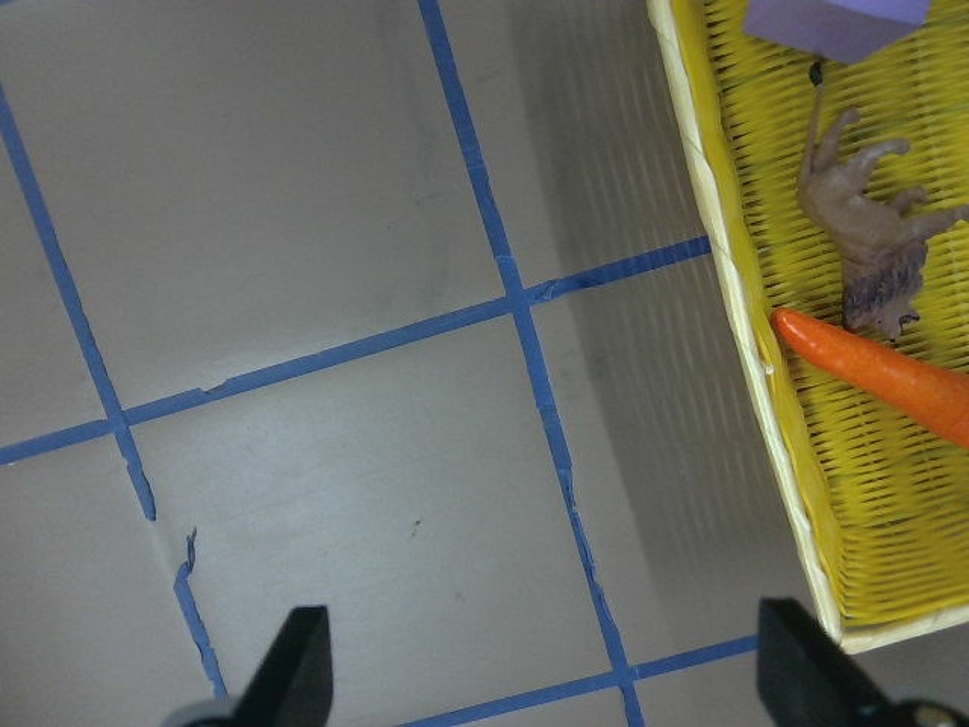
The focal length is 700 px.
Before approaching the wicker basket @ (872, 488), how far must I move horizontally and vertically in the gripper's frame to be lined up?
right by 0.198 m, then down by 0.033 m
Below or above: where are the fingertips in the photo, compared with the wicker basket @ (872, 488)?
below
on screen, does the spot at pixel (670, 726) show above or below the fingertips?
below
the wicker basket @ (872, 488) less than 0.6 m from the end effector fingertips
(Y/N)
Y
